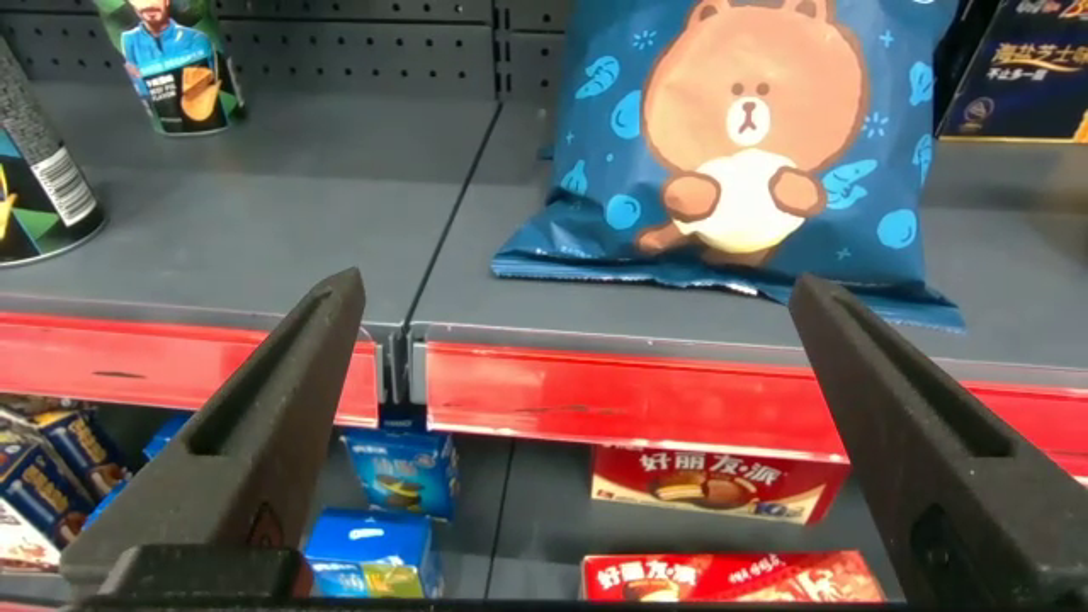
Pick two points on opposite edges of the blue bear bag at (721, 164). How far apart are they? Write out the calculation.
Physical span ~ 16.4 cm
Endpoints: (555, 164), (930, 164)
Apparent span = 930 - 555 = 375 px
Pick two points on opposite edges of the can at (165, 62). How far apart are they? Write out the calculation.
Physical span ~ 6.5 cm
Endpoints: (129, 76), (222, 42)
Apparent span = sqrt((222 - 129)**2 + (76 - 42)**2) = 99 px
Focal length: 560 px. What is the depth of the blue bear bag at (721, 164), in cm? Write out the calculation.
Depth = focal length * physical span / apparent span = 560 * 16.4 / 375 = 24.5 cm
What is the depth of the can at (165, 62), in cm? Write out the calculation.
Depth = focal length * physical span / apparent span = 560 * 6.5 / 99 = 36.8 cm
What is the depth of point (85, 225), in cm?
29.5
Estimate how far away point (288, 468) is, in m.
0.085
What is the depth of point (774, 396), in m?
0.234
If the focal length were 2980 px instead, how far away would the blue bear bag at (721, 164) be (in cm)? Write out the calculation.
Depth = focal length * physical span / apparent span = 2980 * 16.4 / 375 = 130.3 cm
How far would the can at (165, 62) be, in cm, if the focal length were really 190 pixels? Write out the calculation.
Depth = focal length * physical span / apparent span = 190 * 6.5 / 99 = 12.5 cm
